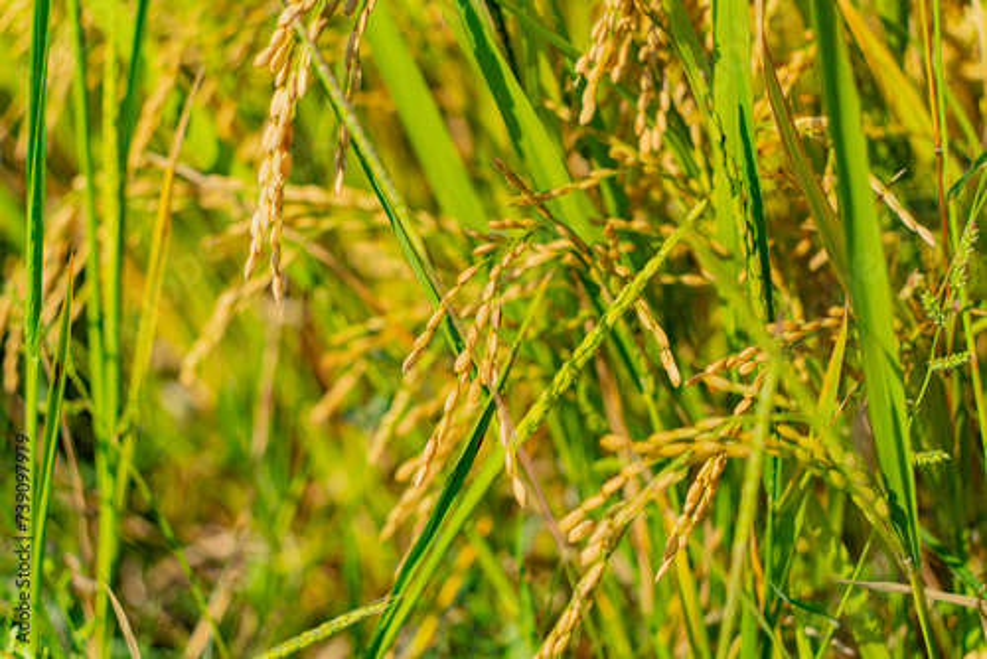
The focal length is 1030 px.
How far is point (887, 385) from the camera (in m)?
0.374
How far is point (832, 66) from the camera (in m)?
0.349
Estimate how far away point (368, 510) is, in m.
0.661
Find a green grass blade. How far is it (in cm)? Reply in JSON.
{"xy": [149, 306], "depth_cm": 51.4}
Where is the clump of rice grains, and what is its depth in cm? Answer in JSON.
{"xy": [472, 344], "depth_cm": 35.8}
